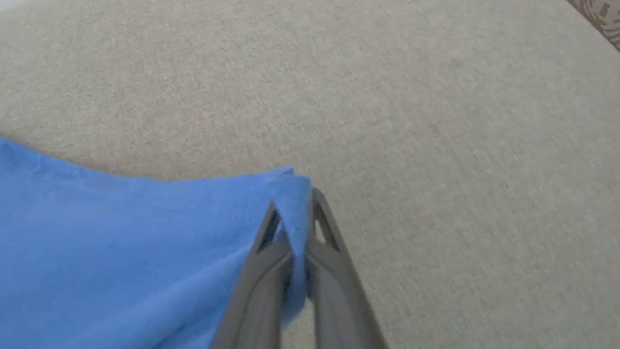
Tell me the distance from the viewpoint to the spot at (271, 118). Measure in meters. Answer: 0.226
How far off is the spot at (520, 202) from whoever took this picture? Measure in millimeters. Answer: 208
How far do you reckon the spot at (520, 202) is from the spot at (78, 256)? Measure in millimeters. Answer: 250
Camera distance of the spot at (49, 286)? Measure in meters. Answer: 0.181
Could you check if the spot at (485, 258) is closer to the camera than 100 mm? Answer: nope
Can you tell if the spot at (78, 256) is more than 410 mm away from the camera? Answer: nope
